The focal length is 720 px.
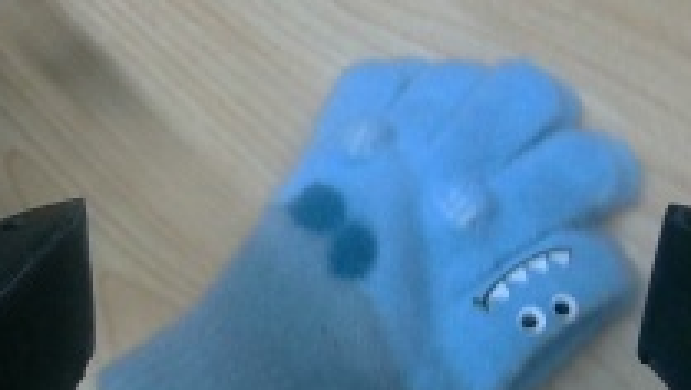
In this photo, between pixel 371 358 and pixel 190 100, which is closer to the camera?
pixel 371 358

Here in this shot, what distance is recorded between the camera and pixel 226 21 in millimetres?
233

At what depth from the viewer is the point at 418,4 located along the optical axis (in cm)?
22.4

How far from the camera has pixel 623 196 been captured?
0.585ft

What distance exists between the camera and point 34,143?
0.720 feet

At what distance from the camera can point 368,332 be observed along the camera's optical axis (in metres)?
0.159

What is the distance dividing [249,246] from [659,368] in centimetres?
9.9

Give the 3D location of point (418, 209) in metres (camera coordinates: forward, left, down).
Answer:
(0.173, -0.017, 0.004)

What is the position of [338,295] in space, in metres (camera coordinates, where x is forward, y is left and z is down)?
(0.163, 0.002, 0.023)

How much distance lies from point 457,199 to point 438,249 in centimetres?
1.4

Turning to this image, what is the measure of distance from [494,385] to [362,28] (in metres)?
0.118

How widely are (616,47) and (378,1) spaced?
0.234 ft

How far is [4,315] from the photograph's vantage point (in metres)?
0.070

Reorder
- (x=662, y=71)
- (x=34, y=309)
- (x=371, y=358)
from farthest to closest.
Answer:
(x=662, y=71) > (x=371, y=358) > (x=34, y=309)

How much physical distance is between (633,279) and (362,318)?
64 mm

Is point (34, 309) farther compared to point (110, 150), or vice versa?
point (110, 150)

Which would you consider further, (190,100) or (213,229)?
(190,100)

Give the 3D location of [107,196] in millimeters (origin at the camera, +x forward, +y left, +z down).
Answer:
(206, 70, 0)

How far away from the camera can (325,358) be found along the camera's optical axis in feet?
0.509

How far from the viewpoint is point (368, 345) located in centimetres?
15.7

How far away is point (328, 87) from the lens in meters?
0.214

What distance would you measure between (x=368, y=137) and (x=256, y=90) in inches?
1.92

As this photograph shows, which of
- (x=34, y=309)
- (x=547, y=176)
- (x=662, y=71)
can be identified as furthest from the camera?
(x=662, y=71)
